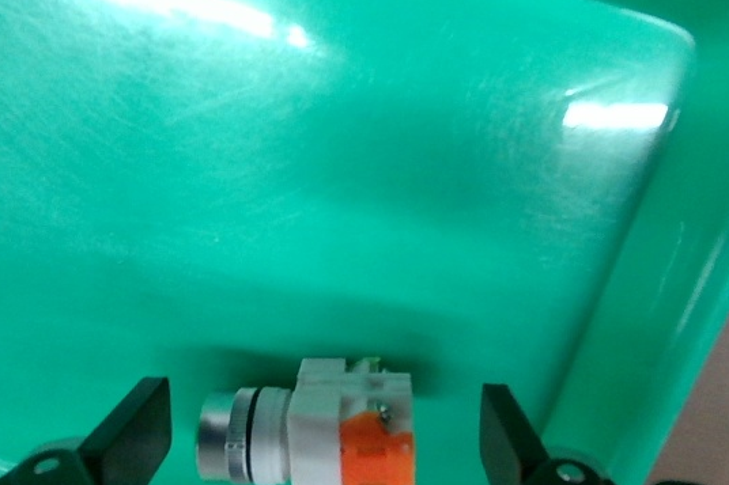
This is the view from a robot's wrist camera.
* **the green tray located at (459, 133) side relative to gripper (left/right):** right
